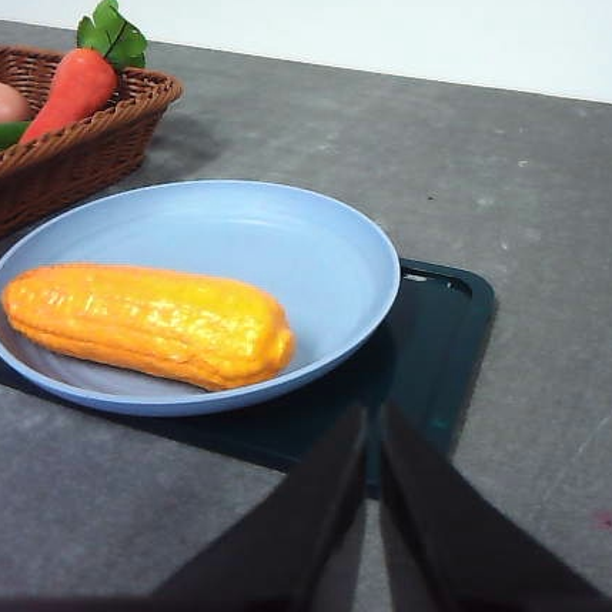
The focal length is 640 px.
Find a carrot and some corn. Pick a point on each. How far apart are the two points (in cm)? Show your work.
Carrot: at (111, 44), depth ≈ 47.9 cm
Corn: at (210, 333), depth ≈ 26.1 cm
Gap in the image plane ≈ 23.0 cm
Depth gap = 47.9 - 26.1 = 21.8 cm
Total distance = sqrt(gap in the image plane^2 + depth gap^2) = sqrt(23.0^2 + 21.8^2) = 31.7 cm
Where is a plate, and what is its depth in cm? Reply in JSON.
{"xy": [287, 240], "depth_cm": 39.0}
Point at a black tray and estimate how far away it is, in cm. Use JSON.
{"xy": [417, 363], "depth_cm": 31.2}
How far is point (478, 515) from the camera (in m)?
0.080
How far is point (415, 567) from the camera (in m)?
0.081
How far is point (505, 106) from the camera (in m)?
0.657
